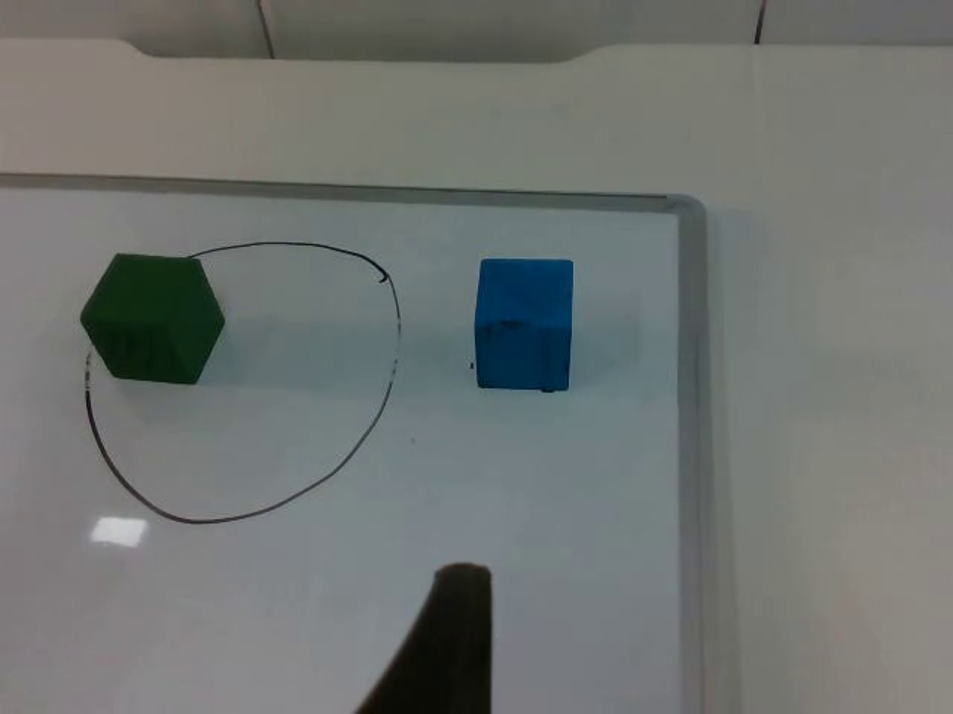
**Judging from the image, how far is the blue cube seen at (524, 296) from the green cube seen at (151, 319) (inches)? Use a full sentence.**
From the blue cube seen at (524, 296) to the green cube seen at (151, 319) it is 7.4 in.

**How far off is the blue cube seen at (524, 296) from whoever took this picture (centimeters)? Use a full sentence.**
Relative to the camera, the blue cube seen at (524, 296) sits at a depth of 44.8 cm.

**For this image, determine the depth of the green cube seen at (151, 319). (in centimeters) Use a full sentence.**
From the viewpoint of this photo, the green cube seen at (151, 319) is 45.8 cm away.

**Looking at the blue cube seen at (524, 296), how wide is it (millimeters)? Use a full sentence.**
Measured across, the blue cube seen at (524, 296) comes to 46 mm.

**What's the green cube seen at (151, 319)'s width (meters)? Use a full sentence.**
The width of the green cube seen at (151, 319) is 0.073 m.

